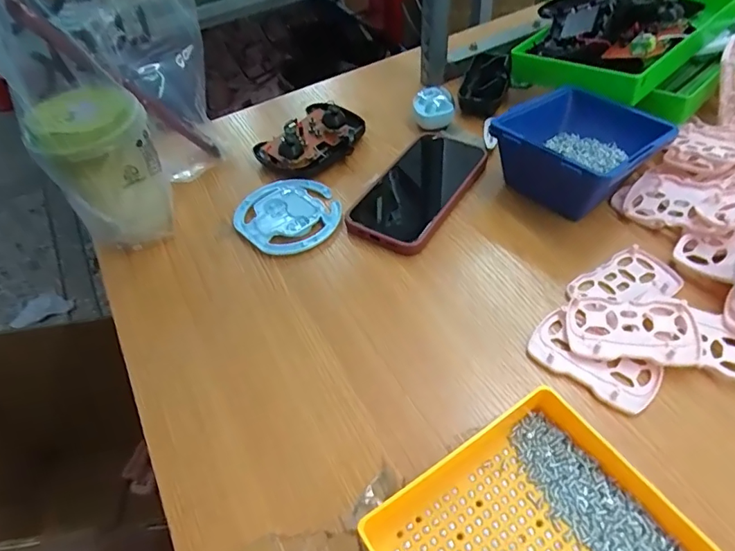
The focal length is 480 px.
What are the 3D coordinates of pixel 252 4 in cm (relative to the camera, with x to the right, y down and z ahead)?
(-21.2, -49.9, 89.1)

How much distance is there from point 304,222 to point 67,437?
0.767m

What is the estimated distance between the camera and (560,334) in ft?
1.228

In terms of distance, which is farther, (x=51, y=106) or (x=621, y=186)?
(x=621, y=186)

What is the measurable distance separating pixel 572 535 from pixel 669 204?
1.008 feet

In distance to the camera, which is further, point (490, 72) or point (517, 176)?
point (490, 72)

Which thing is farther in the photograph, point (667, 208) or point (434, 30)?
point (434, 30)

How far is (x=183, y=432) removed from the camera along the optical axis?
362 mm

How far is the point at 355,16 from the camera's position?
4.668 feet

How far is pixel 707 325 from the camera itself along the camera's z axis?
0.358m

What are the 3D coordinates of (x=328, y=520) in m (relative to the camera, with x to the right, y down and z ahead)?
(-0.024, 0.154, 0.304)

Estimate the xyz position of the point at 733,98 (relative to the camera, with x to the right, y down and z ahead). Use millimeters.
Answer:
(395, -191, 522)

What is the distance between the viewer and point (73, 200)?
0.431m

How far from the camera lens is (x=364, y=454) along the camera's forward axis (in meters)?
0.331

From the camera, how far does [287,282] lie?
1.460 ft

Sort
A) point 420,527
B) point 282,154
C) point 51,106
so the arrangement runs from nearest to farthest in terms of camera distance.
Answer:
point 420,527 < point 51,106 < point 282,154

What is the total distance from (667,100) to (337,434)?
0.458 m

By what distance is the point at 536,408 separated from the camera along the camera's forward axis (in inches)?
12.70

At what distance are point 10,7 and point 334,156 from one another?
0.973 feet

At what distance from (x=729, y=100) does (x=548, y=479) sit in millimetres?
472

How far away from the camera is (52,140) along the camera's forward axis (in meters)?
0.370

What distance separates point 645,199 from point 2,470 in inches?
44.65

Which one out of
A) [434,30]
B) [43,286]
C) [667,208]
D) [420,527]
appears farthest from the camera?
[43,286]
